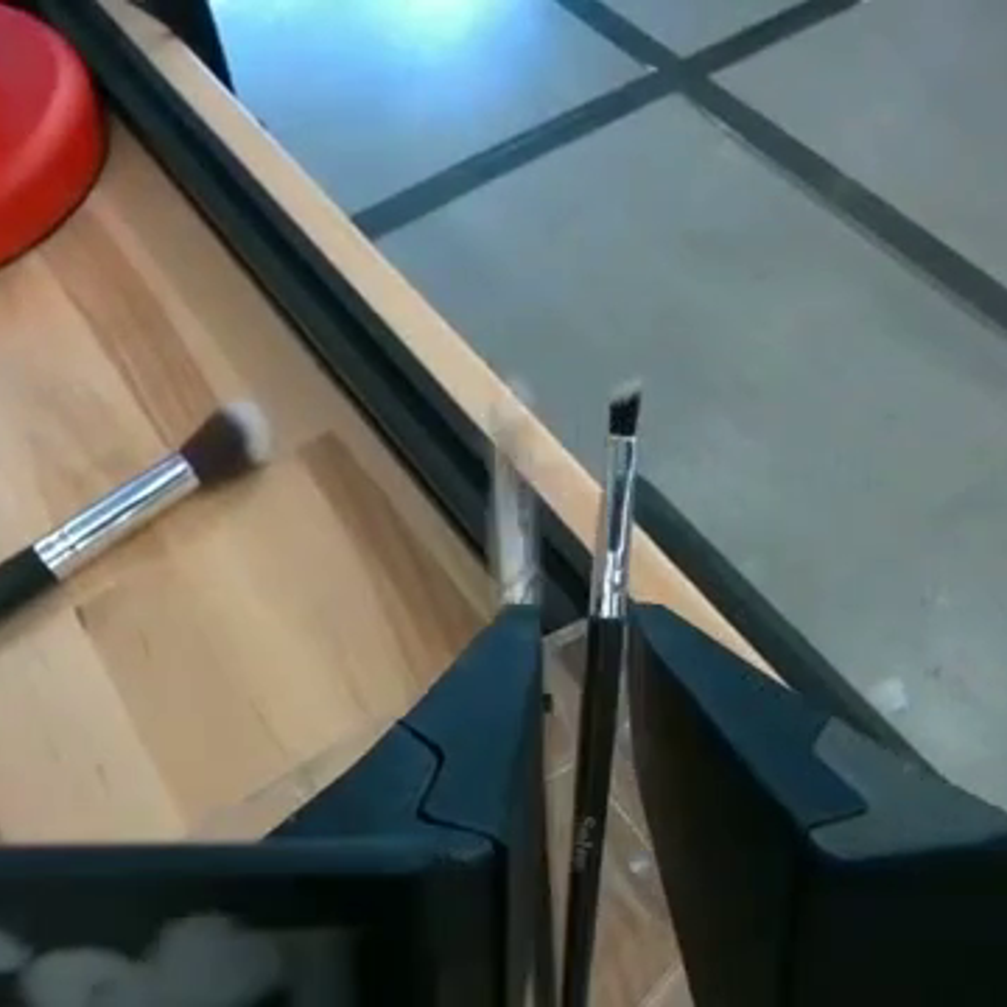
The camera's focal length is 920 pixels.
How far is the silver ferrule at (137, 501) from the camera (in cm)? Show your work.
True size ~ 4.5 cm
Edge pixels: (45, 563), (189, 467)
Size in pixels = sqrt((189 - 45)**2 + (563 - 467)**2) = 173 px
Distance = focal length * true size / size in pixels = 920 * 4.5 / 173 = 23.9 cm
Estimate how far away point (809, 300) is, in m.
1.431
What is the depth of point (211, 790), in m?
0.220
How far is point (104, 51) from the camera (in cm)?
34.6
